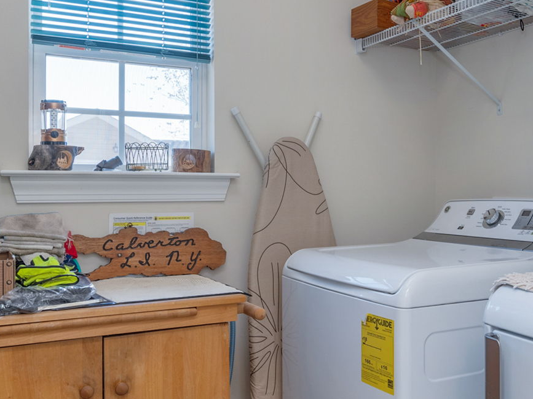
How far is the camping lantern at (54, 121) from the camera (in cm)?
195.3
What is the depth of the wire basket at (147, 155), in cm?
211.9
